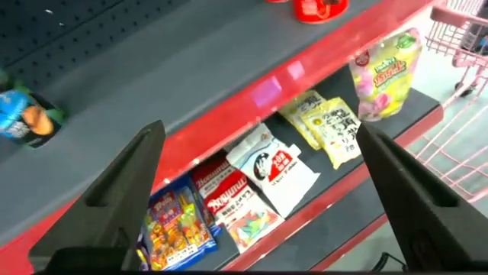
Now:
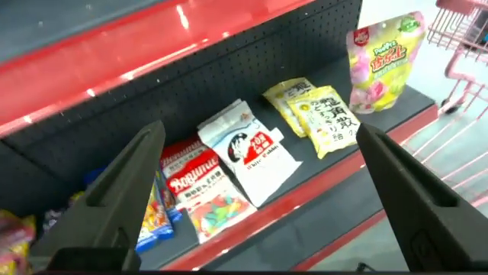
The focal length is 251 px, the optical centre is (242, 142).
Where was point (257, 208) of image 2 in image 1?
[284, 218]
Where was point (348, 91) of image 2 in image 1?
[355, 103]
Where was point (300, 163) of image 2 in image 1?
[318, 174]
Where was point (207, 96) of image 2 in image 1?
hidden
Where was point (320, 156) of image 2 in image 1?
[335, 167]
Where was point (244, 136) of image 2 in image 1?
[266, 155]
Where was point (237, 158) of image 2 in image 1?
[262, 176]
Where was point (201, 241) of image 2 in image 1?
[241, 251]
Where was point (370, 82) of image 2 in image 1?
[375, 96]
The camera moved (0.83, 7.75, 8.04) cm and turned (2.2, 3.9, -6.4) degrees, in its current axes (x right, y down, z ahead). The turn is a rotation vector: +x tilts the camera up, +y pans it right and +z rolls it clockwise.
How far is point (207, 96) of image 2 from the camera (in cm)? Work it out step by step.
In image 1: hidden, so can't triangulate
Depth ≈ 62.8 cm
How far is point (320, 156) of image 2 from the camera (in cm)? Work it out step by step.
In image 1: (335, 167)
Lens distortion: small
Corrected for the turn = (335, 167) rotated by (-2.2, -3.9, 6.4) degrees = (313, 185)
Shift in y = 185 - 156 = 29 px
Pixels from centre = 185 - 142 = 43 px
Depth = (focal length * move down - pixels from centre * move ahead) / shift = (251 * 7.75 - 43 * 8.04) / 29 = (1945.25 - 345.72) / 29 = 1599.53 / 29 = 55.2 cm
